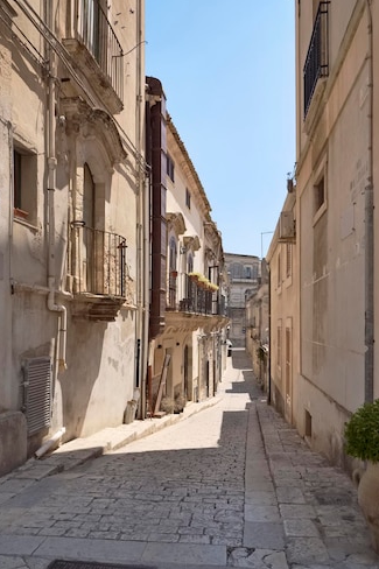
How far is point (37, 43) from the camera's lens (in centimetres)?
730

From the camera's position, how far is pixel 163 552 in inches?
152

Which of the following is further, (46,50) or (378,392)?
(46,50)

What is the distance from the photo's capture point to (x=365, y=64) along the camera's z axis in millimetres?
5429

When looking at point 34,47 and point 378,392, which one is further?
point 34,47

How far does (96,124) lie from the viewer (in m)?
8.97

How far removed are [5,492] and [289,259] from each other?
10.0m

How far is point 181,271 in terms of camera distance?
20028 mm

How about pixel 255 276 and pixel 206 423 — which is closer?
pixel 206 423

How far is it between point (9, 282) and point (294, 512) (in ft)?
12.1

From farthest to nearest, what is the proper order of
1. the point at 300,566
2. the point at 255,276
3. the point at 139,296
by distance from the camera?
the point at 255,276, the point at 139,296, the point at 300,566

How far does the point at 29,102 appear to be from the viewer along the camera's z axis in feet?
23.2

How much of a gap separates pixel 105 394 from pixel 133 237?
147 inches

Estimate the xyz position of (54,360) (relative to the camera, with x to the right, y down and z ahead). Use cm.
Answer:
(-179, 101, 771)

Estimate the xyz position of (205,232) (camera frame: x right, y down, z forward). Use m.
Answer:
(0.79, -2.52, 28.40)

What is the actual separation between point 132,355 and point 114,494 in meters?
6.78

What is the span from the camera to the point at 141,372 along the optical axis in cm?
1272

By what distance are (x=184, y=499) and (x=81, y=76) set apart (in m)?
6.47

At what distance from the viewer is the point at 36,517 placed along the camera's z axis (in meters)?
4.55

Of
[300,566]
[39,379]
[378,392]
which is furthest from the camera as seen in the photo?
[39,379]

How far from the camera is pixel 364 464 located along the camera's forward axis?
5.20 meters

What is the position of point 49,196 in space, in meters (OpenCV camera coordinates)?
(-1.82, -1.14, 7.56)

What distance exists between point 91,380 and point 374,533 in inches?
250
